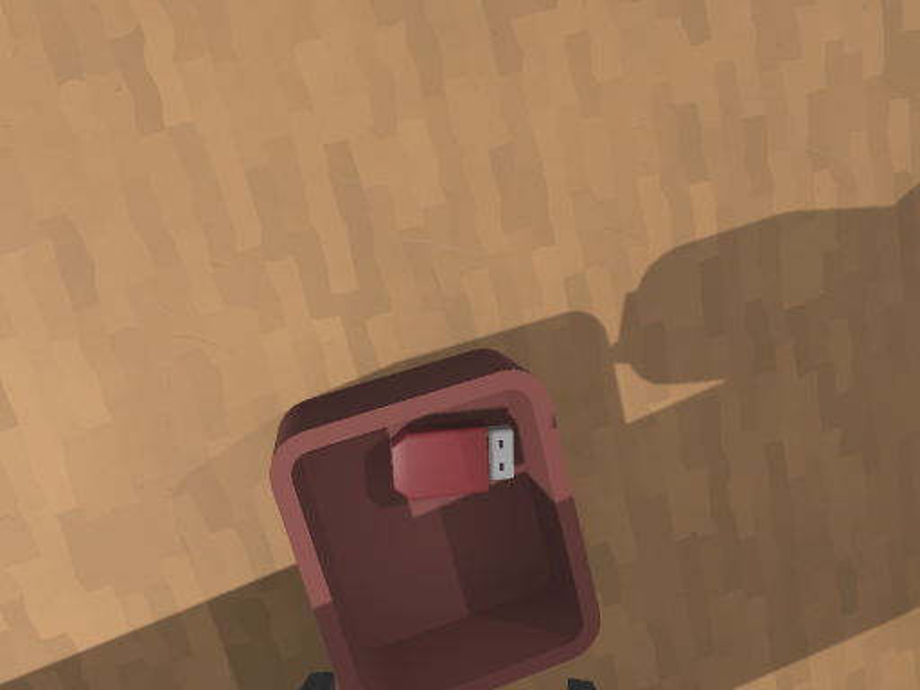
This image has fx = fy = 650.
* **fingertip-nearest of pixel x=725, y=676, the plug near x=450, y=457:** The plug near x=450, y=457.
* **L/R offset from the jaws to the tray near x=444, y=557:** 0.6 centimetres to the left.
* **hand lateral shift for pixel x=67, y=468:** 13.7 centimetres to the left.
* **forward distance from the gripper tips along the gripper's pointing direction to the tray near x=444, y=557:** 11.8 centimetres.
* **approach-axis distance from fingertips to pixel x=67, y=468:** 10.0 centimetres.
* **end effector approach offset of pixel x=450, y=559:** 11.9 centimetres.
